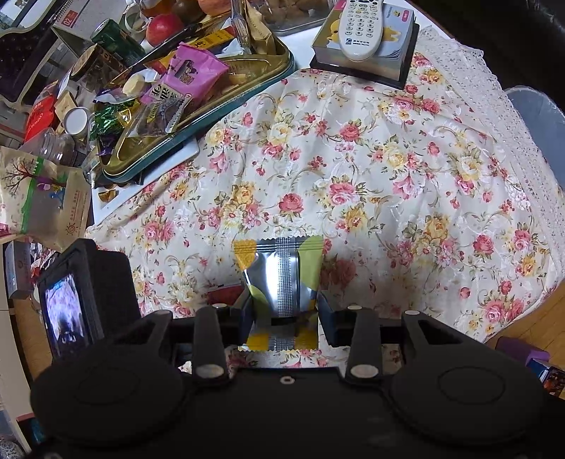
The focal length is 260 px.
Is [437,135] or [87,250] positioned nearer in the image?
[87,250]

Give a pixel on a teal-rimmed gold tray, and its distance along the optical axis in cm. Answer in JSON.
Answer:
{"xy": [198, 105], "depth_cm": 29.1}

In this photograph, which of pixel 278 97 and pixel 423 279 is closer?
pixel 423 279

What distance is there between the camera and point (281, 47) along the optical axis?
0.285m

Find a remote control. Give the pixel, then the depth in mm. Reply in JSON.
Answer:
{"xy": [363, 25], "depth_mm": 228}

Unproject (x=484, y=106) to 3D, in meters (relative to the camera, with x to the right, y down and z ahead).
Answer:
(0.249, -0.161, 0.238)

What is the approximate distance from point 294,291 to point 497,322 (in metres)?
0.250

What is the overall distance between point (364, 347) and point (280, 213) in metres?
0.229

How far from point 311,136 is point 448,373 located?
0.274 meters

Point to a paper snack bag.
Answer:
(38, 201)

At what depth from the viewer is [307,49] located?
0.315 meters

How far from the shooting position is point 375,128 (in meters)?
0.272

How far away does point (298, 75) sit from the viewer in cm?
28.9

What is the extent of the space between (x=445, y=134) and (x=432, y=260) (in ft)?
0.482

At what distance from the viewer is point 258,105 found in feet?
0.947

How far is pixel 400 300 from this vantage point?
24.2cm

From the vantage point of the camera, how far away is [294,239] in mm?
140

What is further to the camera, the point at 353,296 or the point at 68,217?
the point at 68,217

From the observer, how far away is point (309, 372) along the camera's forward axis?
0.058 meters

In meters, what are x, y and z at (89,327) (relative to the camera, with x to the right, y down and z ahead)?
(-0.098, 0.047, 0.096)
